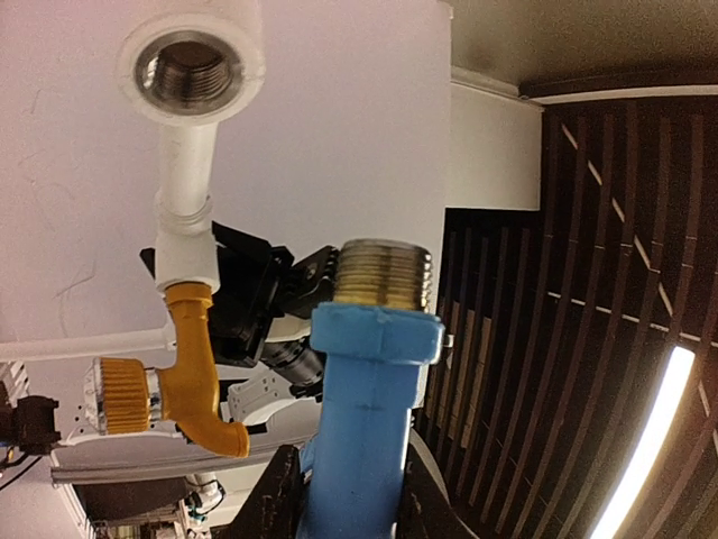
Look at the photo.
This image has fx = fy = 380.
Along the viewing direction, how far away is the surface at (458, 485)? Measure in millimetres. Approx. 2537 millimetres.
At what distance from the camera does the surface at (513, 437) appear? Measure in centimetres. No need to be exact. Approx. 207 centimetres.
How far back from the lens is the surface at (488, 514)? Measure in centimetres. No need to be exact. Approx. 221 centimetres.
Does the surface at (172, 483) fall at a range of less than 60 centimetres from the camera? No.
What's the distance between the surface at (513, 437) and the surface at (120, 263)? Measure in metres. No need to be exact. Approx. 2.32 metres.
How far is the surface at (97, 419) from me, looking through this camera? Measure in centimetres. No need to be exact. Approx. 14 centimetres.
